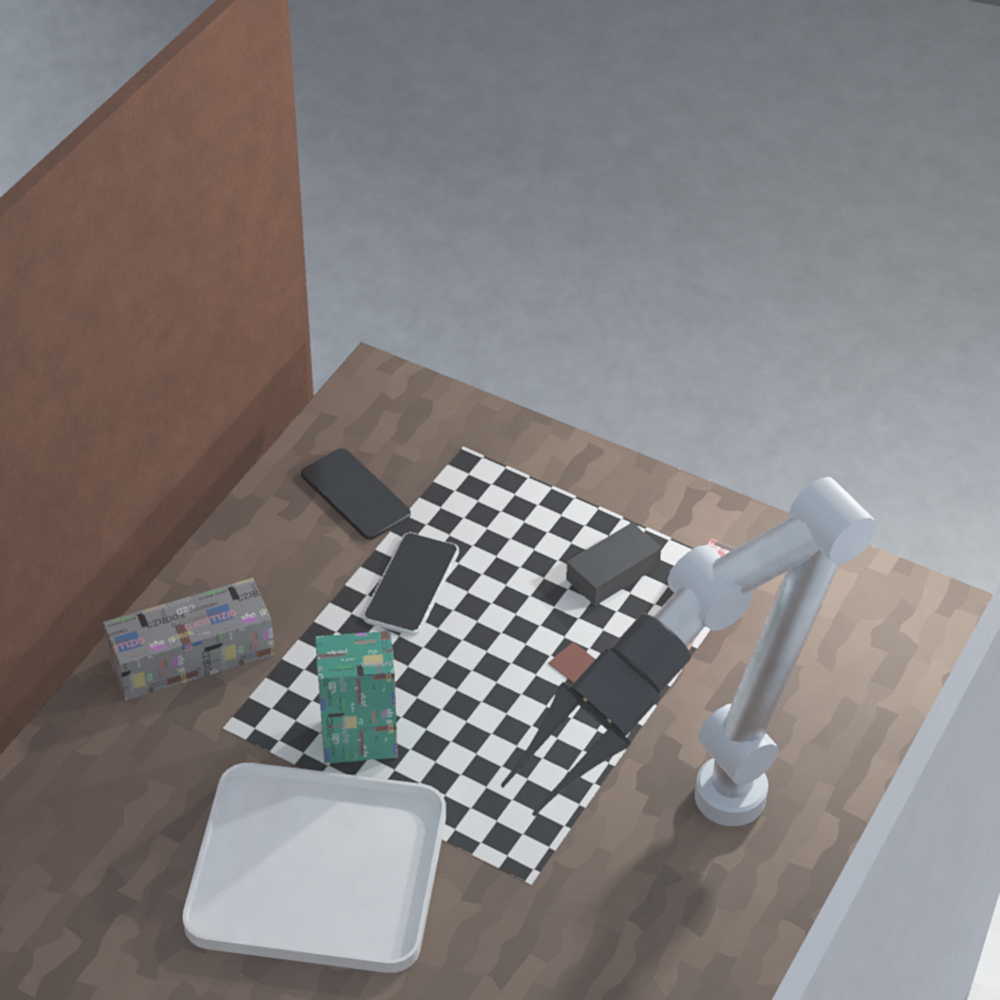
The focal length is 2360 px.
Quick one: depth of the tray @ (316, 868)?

2.69m

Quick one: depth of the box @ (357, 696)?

2.71m

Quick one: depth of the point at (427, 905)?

2.64m

